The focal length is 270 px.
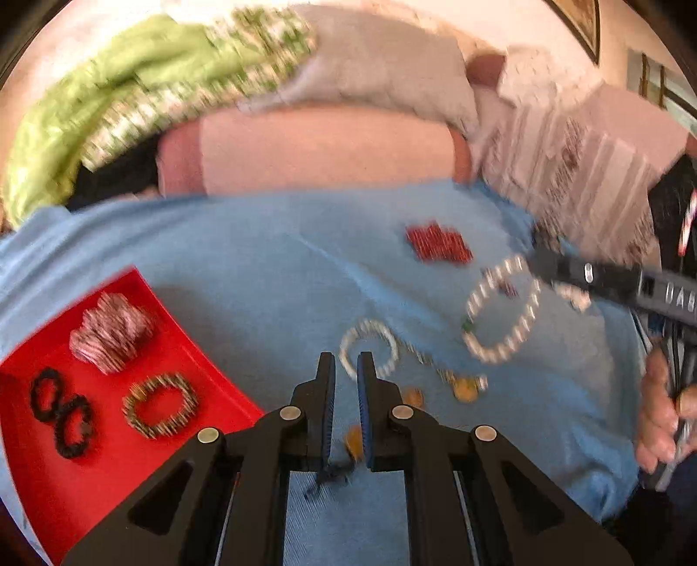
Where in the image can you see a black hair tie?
(61, 412)

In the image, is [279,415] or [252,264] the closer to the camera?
[279,415]

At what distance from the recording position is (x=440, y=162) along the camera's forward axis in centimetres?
62.8

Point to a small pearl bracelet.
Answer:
(370,348)

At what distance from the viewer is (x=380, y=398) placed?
0.086 meters

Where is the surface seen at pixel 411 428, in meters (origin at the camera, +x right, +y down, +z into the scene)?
(0.019, 0.040, 0.069)

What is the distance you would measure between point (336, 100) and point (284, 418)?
23.74 inches

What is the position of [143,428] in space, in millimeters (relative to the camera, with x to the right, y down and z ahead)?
(-146, 99, 132)

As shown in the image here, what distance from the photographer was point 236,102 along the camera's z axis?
40.3 centimetres

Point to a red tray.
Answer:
(109, 470)

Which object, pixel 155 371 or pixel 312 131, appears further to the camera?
pixel 312 131

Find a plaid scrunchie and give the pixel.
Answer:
(111,333)

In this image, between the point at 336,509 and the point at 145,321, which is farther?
the point at 145,321

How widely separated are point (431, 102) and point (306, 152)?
36.9 cm

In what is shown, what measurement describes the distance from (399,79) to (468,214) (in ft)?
1.216

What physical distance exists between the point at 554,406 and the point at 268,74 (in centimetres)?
68.6

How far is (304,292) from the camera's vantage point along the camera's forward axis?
11.11 inches

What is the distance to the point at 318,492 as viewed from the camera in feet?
0.452

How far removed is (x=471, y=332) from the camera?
0.268m

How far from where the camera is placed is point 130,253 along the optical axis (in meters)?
0.285

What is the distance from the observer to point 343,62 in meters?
0.424

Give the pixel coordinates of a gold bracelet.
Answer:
(159, 405)
